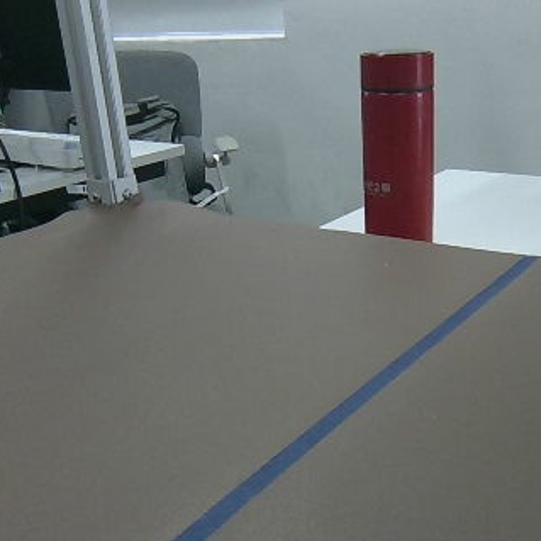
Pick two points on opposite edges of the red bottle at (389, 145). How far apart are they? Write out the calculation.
Actual span ≈ 6.0 cm
Endpoints: (363, 145), (433, 145)
Apparent span = 433 - 363 = 70 px
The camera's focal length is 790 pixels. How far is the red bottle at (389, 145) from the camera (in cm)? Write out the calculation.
Depth = focal length · actual span / apparent span = 790 · 6.0 / 70 = 67.7 cm
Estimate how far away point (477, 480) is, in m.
0.309
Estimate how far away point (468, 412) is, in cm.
35.6
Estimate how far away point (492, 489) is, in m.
0.303
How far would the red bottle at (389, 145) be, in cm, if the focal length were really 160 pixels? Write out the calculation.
Depth = focal length · actual span / apparent span = 160 · 6.0 / 70 = 13.7 cm
